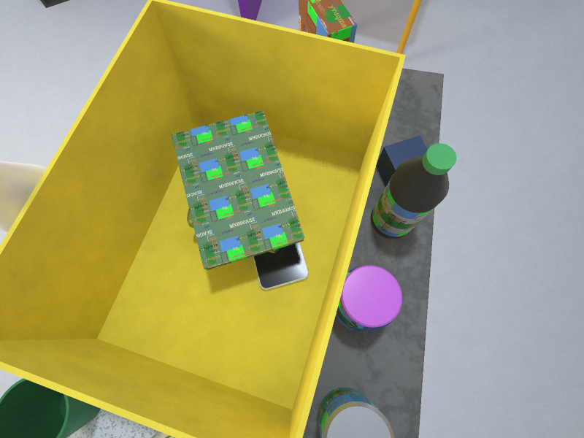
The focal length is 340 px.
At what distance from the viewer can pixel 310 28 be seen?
1.512 ft

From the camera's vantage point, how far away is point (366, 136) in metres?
0.512

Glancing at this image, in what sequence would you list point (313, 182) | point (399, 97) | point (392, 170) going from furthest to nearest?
point (399, 97), point (313, 182), point (392, 170)

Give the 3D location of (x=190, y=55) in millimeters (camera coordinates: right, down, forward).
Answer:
(-137, -222, 464)

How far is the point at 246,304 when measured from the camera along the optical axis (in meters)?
0.496

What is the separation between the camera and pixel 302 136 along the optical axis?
22.34 inches

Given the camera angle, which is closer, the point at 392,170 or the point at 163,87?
the point at 163,87

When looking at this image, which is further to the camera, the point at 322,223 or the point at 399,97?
the point at 399,97

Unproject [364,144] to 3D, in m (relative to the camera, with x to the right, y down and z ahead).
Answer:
(0.113, -0.115, 0.533)

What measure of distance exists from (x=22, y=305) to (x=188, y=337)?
204 mm

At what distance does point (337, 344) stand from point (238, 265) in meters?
0.183

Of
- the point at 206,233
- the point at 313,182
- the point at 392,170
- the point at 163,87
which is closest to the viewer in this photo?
the point at 206,233

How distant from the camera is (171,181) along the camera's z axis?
56.2 centimetres

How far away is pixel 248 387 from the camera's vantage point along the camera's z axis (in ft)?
1.513

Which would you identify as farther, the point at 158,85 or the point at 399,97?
the point at 399,97

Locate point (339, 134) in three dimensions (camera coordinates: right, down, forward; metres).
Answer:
(0.074, -0.130, 0.528)

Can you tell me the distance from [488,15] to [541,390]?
5.632ft

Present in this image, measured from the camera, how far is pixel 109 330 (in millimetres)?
489

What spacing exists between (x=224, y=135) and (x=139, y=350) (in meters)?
0.322

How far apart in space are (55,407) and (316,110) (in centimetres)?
53.3

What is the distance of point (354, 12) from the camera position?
5.765 ft

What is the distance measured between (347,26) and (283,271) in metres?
0.333

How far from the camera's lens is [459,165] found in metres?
1.468
